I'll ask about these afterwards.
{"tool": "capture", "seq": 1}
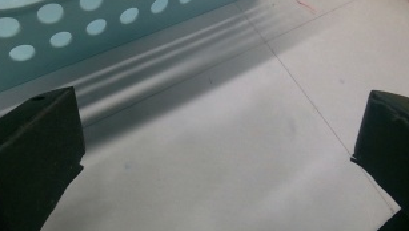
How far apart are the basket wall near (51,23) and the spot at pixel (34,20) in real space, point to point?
6 millimetres
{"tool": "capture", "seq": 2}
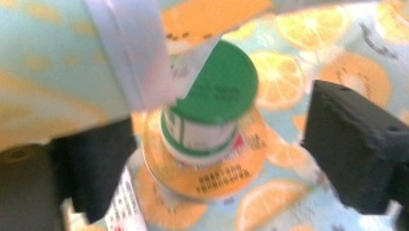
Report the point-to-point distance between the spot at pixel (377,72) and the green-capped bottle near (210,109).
147 millimetres
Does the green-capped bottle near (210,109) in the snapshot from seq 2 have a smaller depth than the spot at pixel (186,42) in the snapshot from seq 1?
Yes
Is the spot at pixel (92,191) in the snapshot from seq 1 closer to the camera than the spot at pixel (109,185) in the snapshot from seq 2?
No
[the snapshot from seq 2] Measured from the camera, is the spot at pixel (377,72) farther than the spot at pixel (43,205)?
Yes
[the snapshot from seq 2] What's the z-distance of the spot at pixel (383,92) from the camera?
201 millimetres
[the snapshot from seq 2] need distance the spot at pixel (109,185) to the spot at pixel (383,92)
194 millimetres
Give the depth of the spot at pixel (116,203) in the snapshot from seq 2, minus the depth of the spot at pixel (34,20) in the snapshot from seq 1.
48 millimetres
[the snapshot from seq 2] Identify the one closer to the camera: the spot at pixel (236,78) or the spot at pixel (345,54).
The spot at pixel (236,78)
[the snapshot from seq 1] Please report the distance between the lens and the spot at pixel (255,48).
161 millimetres
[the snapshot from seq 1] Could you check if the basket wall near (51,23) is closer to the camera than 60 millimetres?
No
